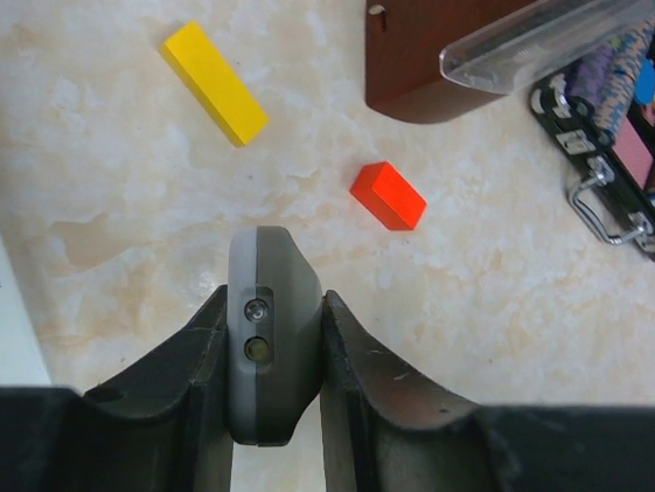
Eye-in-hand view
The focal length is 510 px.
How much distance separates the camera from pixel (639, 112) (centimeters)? Approx. 59.1 cm.
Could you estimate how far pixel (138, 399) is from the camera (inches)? Approx. 2.7 in.
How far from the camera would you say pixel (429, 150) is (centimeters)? Approx. 42.0 cm.
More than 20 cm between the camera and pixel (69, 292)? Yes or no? Yes.
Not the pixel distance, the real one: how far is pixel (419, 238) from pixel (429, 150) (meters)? Approx. 0.073 m.
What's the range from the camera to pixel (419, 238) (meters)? Approx. 0.415 m.
